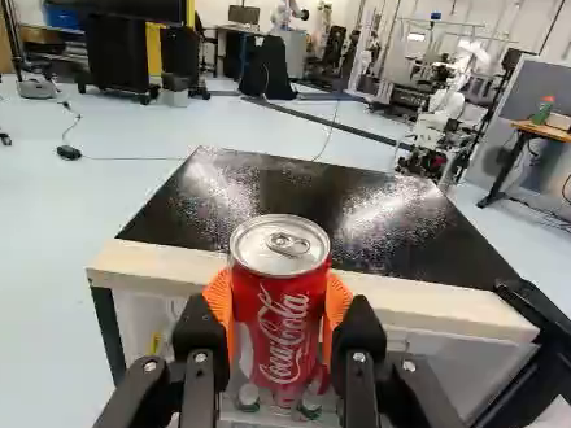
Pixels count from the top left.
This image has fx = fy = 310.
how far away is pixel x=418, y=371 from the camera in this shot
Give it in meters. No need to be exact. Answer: 0.12 m
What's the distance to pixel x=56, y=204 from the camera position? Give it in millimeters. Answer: 1768 mm
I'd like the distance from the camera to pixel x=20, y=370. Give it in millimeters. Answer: 920 mm
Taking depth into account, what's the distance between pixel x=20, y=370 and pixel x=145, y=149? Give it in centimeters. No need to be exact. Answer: 210 cm
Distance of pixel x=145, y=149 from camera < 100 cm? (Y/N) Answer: N
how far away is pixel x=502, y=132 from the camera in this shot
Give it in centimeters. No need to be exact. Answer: 307 cm
